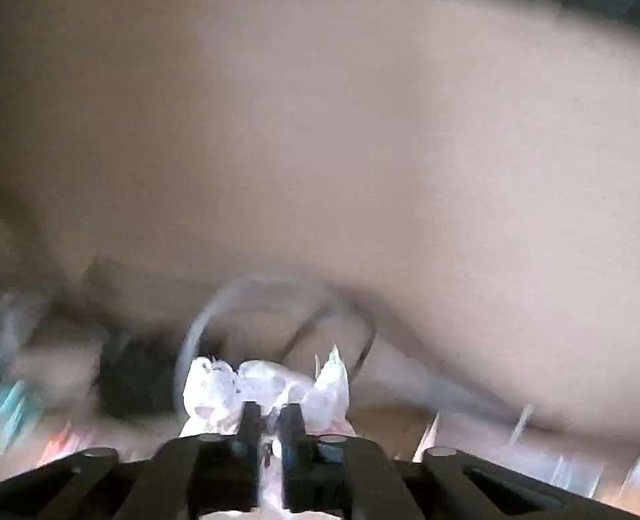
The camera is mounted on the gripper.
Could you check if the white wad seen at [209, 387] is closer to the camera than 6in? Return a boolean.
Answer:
true
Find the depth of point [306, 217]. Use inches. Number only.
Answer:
12.5
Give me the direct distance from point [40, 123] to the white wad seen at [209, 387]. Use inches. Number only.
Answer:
13.0
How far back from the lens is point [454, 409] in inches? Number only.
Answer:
12.7
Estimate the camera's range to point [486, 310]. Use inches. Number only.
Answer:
12.1
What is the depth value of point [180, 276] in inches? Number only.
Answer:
14.8
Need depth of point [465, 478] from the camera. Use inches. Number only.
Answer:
3.1
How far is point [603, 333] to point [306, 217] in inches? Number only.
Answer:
8.1
